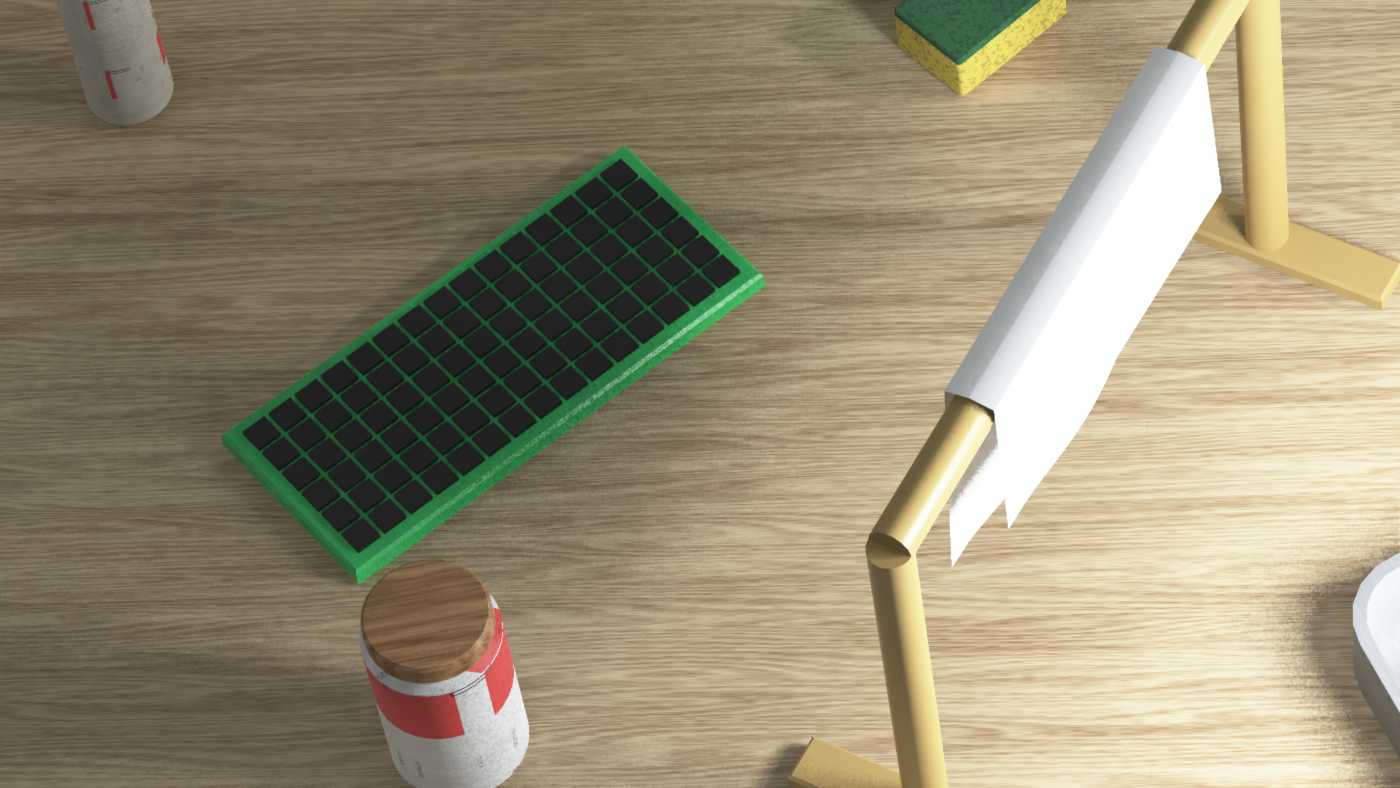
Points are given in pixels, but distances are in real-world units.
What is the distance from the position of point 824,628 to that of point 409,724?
0.254m

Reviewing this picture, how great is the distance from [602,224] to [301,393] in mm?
204

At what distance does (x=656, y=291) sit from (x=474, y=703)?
1.119 feet

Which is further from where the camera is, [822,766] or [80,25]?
[80,25]

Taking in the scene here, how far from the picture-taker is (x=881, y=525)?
3.002m

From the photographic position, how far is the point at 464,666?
3.171 meters

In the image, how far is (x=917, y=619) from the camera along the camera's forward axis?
10.001ft

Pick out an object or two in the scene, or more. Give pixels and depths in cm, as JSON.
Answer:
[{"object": "keyboard", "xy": [492, 363], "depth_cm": 341.6}]

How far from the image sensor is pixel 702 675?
10.838 ft

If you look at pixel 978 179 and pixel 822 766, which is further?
pixel 978 179

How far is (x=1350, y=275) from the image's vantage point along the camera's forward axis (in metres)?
3.394

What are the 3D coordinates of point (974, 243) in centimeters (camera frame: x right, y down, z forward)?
(16.0, -8.8, 344.9)

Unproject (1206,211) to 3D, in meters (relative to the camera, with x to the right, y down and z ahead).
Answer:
(0.276, -0.099, 3.221)

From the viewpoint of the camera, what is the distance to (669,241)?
345.5cm

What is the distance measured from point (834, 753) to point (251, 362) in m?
0.448

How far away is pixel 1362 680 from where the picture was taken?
323.9 cm

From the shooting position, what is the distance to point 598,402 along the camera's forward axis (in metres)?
3.405
